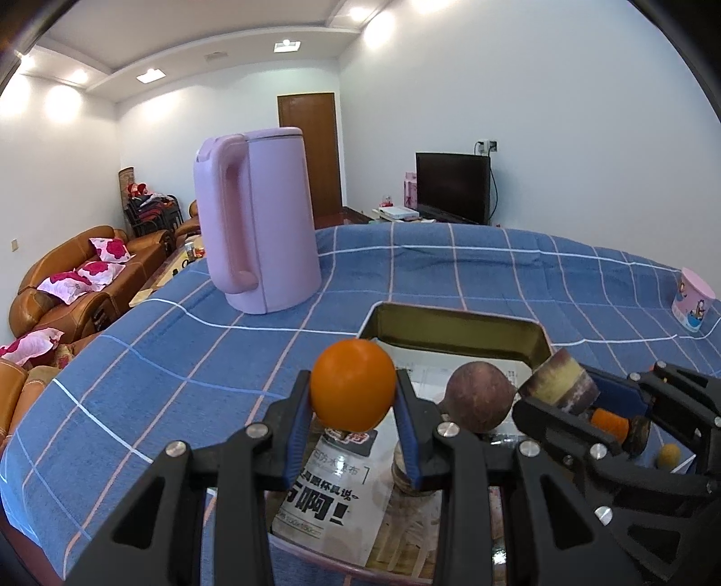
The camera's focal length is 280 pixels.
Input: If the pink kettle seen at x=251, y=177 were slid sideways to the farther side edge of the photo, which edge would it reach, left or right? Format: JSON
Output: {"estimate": "right"}
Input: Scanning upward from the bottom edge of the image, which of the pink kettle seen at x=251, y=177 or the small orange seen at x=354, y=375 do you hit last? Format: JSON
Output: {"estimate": "the pink kettle"}
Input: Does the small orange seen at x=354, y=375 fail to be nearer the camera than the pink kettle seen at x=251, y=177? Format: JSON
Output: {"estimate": "no"}
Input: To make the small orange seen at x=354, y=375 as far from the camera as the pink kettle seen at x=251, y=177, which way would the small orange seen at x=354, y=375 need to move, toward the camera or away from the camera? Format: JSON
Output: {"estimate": "away from the camera"}
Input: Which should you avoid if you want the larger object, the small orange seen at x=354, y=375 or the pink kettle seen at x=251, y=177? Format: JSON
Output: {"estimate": "the small orange"}
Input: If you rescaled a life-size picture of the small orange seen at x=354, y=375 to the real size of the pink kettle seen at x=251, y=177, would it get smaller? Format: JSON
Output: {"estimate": "no"}
